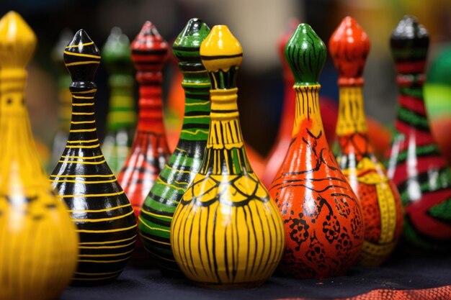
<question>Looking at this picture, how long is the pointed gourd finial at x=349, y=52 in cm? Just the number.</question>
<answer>6.0</answer>
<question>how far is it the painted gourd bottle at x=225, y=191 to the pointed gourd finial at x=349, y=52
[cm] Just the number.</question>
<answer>20.8</answer>
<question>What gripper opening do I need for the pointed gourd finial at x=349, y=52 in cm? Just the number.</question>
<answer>3.4</answer>
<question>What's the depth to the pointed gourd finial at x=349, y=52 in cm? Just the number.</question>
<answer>97.8</answer>
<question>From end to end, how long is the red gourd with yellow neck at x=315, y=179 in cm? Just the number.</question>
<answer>20.1</answer>
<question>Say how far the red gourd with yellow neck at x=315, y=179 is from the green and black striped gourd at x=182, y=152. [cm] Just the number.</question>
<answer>11.2</answer>
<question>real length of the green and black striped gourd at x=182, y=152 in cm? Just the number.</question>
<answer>20.4</answer>
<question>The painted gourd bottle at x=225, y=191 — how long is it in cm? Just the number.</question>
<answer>19.5</answer>
